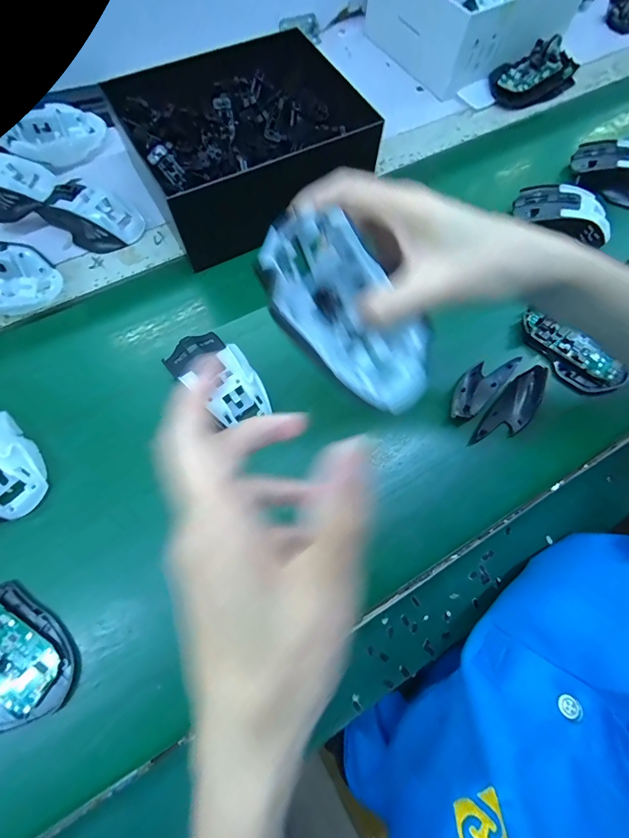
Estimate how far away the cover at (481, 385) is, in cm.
34.4
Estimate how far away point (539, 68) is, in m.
0.474
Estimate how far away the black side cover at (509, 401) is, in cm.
33.8
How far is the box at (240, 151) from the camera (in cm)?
39.2
